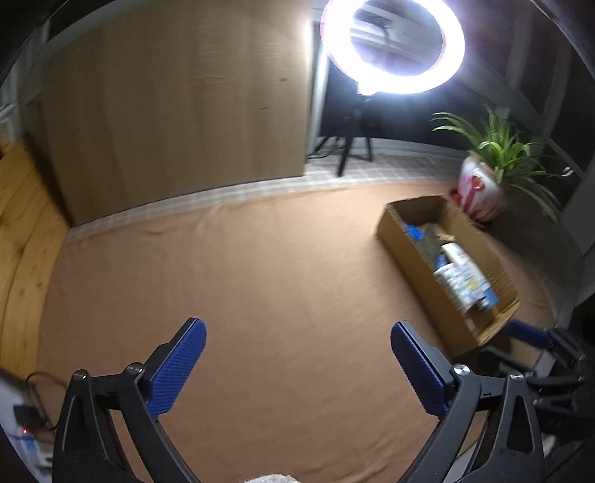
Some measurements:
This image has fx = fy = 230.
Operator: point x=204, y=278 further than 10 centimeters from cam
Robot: Yep
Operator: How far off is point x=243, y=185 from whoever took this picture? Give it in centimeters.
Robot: 44.7 centimeters
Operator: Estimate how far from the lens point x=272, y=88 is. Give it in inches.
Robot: 13.3 inches
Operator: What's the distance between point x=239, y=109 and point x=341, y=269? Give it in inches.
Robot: 13.1 inches
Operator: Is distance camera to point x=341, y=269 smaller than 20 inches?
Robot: Yep
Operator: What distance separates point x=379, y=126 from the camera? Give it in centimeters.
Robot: 59.6 centimeters
